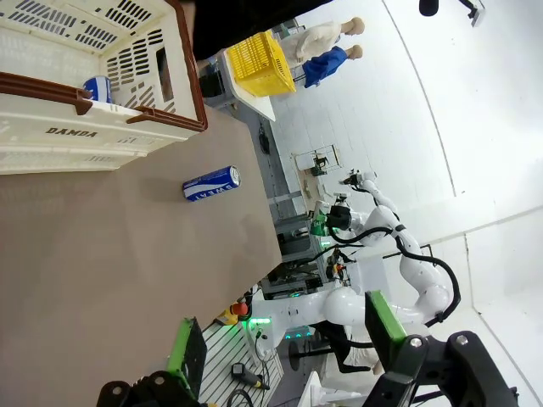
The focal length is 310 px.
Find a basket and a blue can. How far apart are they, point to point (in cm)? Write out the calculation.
Basket: at (257, 58), depth ≈ 122.4 cm
Blue can: at (223, 180), depth ≈ 69.1 cm
Offset in the image plane ≈ 58.9 cm
Depth offset = 122.4 − 69.1 = 53.3 cm
Straight-line distance = √(offset in the image plane² + depth offset²) = √(58.9² + 53.3²) = 79.4 cm
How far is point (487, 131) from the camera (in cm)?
347.0
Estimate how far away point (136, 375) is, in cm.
42.3
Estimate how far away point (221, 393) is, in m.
0.815
